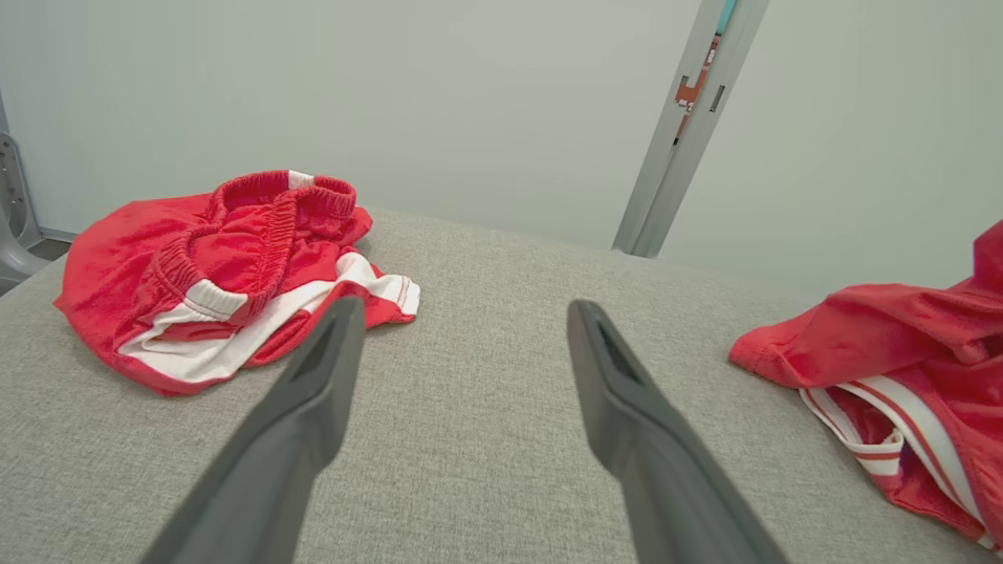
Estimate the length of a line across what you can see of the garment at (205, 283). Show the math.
Physical size: about 18.2 cm
Endpoints: (74, 327), (369, 229)
Size in pixels = sqrt((369 - 74)^2 + (327 - 229)^2) = 311 px
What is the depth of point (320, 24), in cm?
66.5
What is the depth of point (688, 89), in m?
0.666
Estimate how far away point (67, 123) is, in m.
0.763
